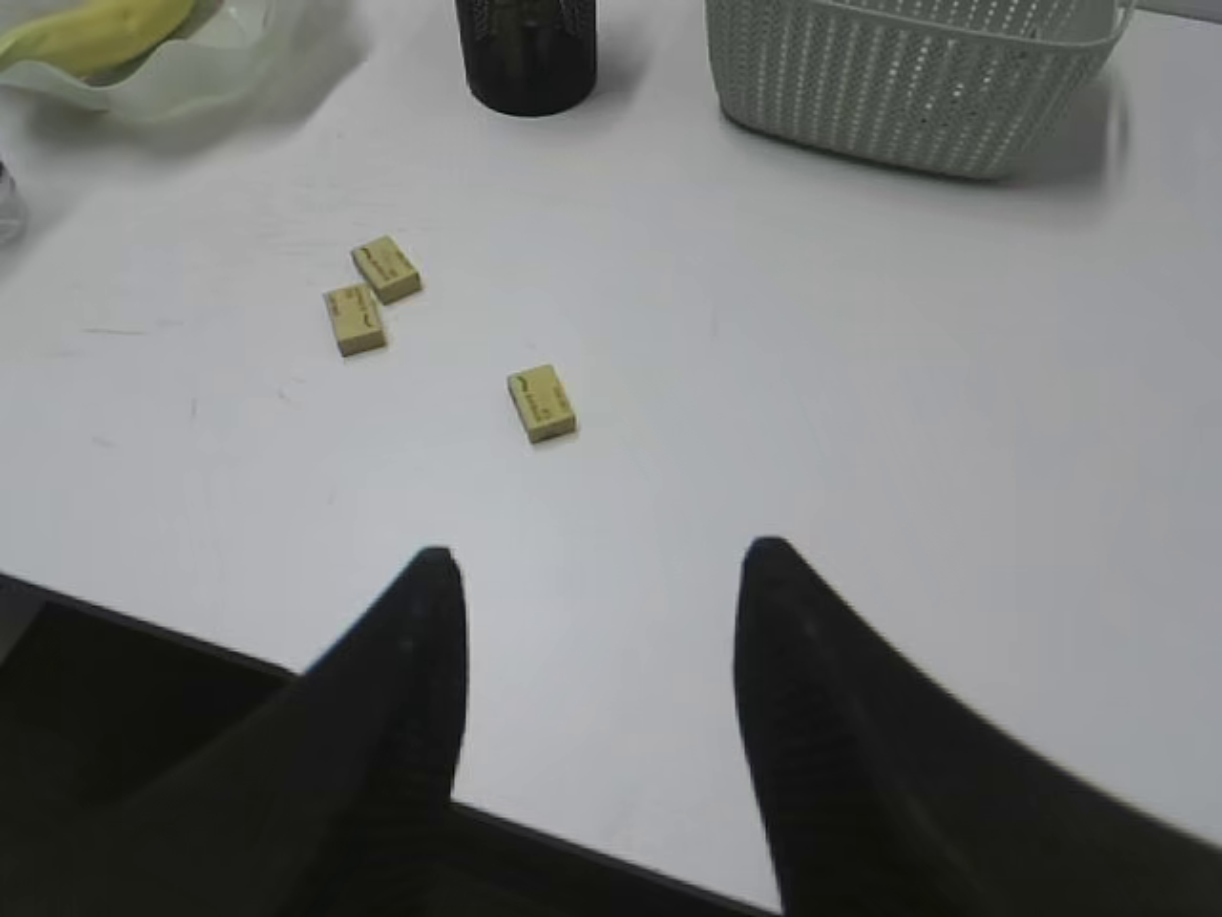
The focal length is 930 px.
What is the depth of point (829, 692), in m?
0.085
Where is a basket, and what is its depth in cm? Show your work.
Location: (948, 86)
Endpoints: (716, 89), (1075, 89)
Size in pixels = 1075 - 716 = 359 px
Actual size ≈ 17.2 cm
Depth = focal length · actual size / size in pixels = 930 · 17.2 / 359 = 44.6 cm
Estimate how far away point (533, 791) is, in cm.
31.4
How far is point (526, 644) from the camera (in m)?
0.343
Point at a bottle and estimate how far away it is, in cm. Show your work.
Location: (527, 48)
Endpoints: (464, 58), (594, 58)
Size in pixels = 594 - 464 = 130 px
Actual size ≈ 7.1 cm
Depth = focal length · actual size / size in pixels = 930 · 7.1 / 130 = 50.8 cm
